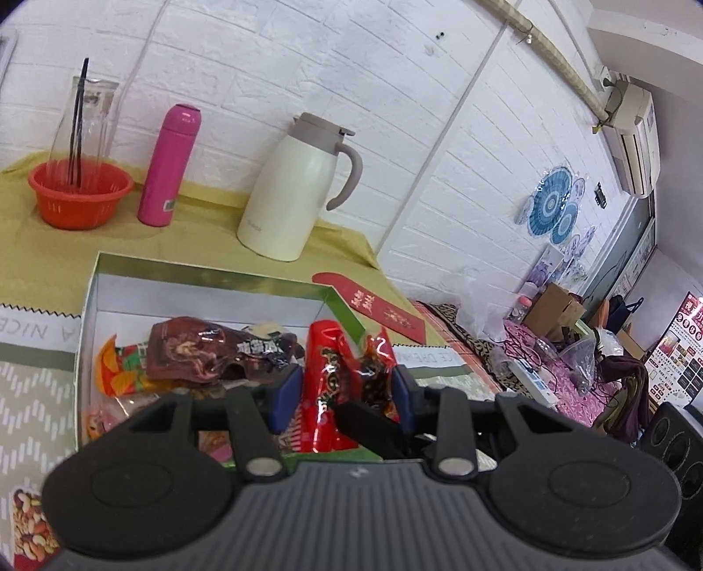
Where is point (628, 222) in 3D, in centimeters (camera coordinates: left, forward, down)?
(-199.1, 180.4, -52.1)

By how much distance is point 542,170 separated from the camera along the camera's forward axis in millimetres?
993

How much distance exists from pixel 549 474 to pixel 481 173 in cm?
95.3

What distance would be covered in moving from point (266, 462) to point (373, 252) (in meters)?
0.805

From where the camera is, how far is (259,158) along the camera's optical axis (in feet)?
1.872

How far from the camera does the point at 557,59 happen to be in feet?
2.145

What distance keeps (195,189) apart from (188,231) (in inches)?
3.69

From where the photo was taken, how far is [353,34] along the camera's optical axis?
49.0 centimetres

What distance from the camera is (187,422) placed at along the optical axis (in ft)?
0.236

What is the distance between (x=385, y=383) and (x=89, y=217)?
0.448 metres

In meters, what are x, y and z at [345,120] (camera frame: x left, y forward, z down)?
(0.035, 0.604, -0.351)

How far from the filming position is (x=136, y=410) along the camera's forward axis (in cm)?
17.8

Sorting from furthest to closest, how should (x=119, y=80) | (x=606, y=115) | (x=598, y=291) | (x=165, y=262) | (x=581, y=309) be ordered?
1. (x=598, y=291)
2. (x=581, y=309)
3. (x=606, y=115)
4. (x=119, y=80)
5. (x=165, y=262)

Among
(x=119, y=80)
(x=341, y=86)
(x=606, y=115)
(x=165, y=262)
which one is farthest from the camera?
(x=606, y=115)

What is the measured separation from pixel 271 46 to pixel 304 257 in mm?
421

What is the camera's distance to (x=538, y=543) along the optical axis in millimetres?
36

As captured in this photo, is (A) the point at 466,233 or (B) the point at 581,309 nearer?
(A) the point at 466,233

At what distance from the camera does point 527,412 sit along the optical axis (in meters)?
0.084

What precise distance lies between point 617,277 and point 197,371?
128.38 inches

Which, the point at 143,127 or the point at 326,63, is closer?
the point at 143,127

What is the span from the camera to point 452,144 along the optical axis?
756 millimetres

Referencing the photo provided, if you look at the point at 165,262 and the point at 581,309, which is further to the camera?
the point at 581,309

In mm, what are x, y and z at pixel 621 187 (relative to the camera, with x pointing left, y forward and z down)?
(-1571, 1448, -633)
